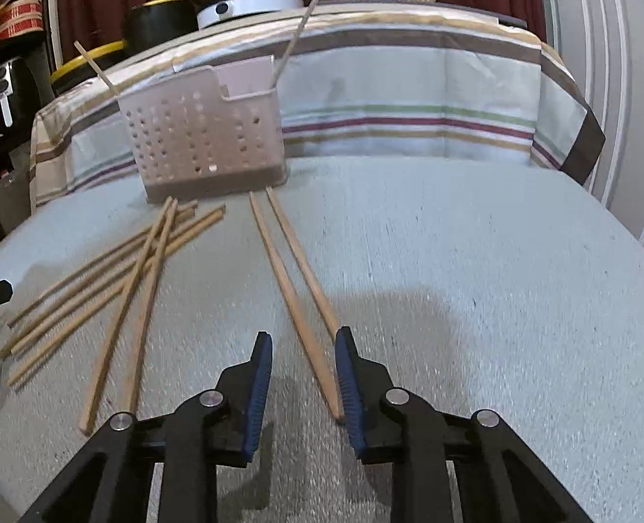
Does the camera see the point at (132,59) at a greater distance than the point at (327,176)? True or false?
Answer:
true
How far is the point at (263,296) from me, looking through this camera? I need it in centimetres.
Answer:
about 18.4 cm
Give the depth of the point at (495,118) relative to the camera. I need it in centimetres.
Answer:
about 37.9 cm
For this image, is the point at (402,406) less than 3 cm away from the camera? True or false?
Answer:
false
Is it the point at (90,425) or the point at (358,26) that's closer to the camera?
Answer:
the point at (90,425)
